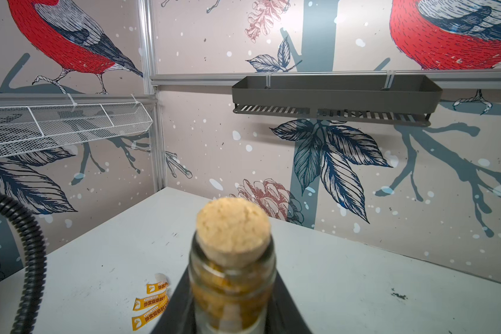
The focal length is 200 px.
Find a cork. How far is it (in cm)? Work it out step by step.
Position in the image: (232, 225)
Endpoints: (196, 232), (271, 232)
Span in pixels = 271 - 196 = 75 px
Physical span ≈ 2.2 cm
Distance from the camera = focal length * physical span / span in pixels = 200 * 2.2 / 75 = 5.9 cm
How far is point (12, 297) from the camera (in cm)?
39.5
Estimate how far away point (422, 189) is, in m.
0.51
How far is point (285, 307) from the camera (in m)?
0.07
